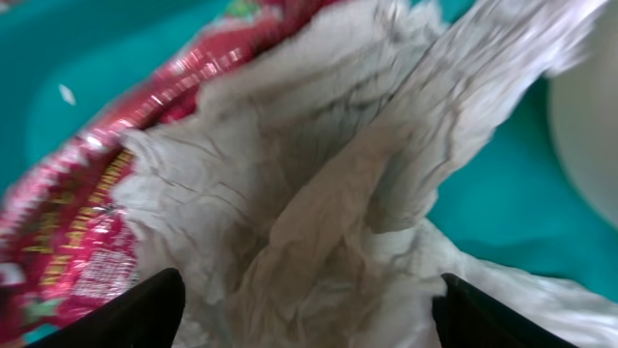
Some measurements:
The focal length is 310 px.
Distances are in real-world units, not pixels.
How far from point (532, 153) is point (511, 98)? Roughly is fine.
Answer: 0.04m.
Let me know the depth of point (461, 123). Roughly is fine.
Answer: 0.07m.
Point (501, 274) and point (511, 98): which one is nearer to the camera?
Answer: Point (511, 98).
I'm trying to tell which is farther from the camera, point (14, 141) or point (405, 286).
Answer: Point (14, 141).
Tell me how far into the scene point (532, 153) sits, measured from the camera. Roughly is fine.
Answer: 0.10m.
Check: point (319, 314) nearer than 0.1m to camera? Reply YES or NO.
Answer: YES.
